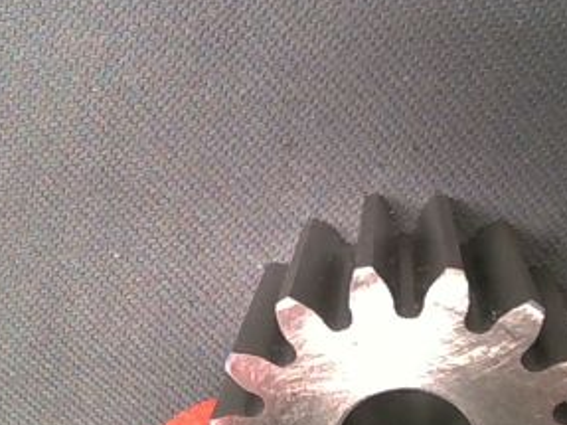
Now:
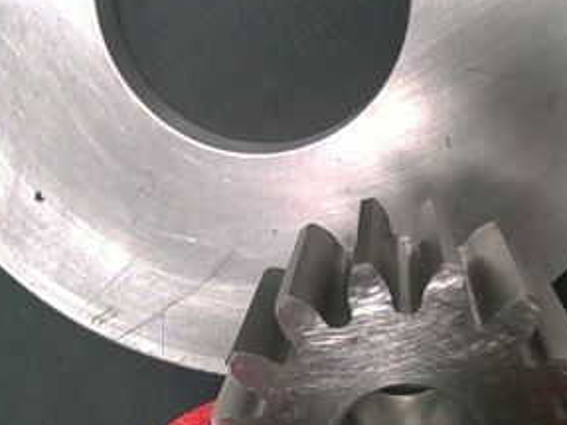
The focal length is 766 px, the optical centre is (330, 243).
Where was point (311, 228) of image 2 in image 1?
moved
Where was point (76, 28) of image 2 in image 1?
out of view
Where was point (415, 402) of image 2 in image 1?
moved
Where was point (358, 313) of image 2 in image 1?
moved
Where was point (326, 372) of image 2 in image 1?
moved
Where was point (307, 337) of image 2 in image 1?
moved
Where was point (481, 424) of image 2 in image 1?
on the gripper
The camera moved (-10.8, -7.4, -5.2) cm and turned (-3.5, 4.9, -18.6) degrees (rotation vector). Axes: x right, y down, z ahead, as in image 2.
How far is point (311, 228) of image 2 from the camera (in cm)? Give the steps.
In image 1: it moved, so can't triangulate
Estimated depth ≈ 9.7 cm
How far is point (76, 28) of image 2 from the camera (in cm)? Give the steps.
In image 1: out of view, so can't triangulate
Estimated depth ≈ 12.3 cm
